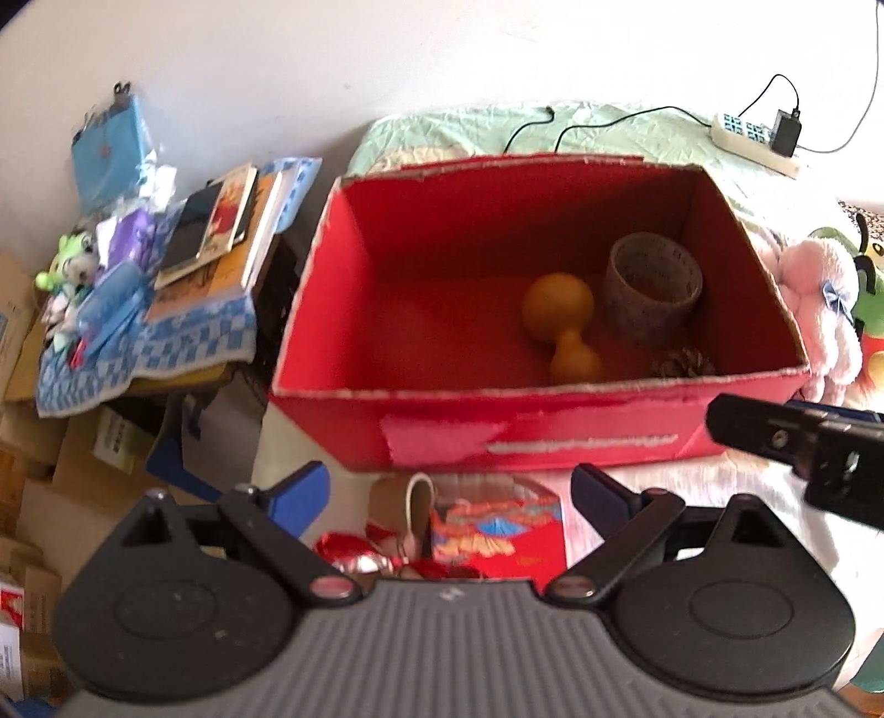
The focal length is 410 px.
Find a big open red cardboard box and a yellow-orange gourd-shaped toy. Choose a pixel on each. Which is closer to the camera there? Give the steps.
Big open red cardboard box: pixel (541, 437), depth ≈ 21.9 cm
Yellow-orange gourd-shaped toy: pixel (561, 318), depth ≈ 29.7 cm
Comparison: 21.9 < 29.7
Answer: big open red cardboard box
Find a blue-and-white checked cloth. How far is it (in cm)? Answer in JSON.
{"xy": [182, 342], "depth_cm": 42.5}
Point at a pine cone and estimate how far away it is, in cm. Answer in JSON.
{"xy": [683, 365], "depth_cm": 27.3}
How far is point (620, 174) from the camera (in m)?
0.27
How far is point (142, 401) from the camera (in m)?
0.77
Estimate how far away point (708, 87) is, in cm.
49.2
